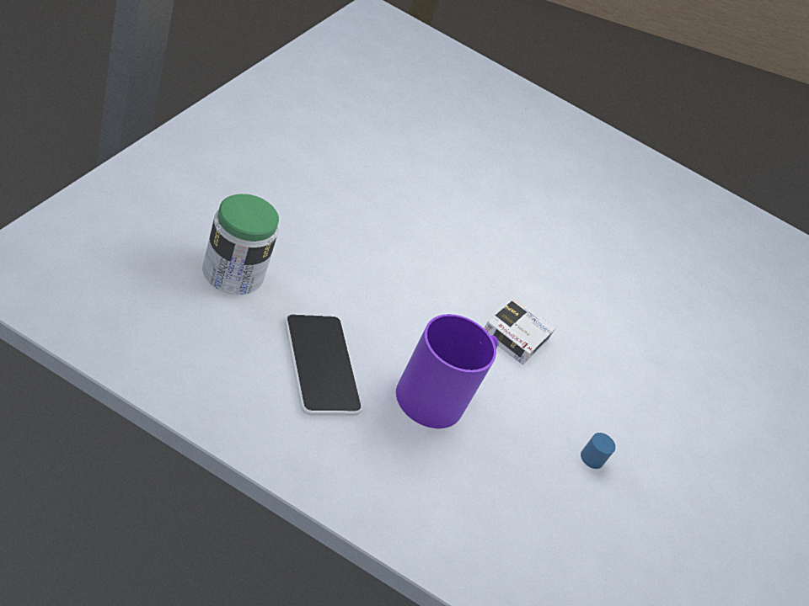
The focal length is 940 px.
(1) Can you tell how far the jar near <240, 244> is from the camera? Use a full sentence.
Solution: The estimated depth of the jar near <240, 244> from the camera is 1.140 m.
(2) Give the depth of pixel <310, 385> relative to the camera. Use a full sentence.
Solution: The image puts pixel <310, 385> at a depth of 1.131 m.
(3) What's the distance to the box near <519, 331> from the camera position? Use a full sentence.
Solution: The range from the camera to the box near <519, 331> is 1.293 m.
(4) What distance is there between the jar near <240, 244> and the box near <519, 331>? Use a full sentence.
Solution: From the jar near <240, 244> to the box near <519, 331> it is 0.402 m.
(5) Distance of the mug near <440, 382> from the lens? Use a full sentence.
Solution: The image puts the mug near <440, 382> at a depth of 1.101 m.
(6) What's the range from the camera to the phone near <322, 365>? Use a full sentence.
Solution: The distance between the camera and the phone near <322, 365> comes out to 1.159 m.
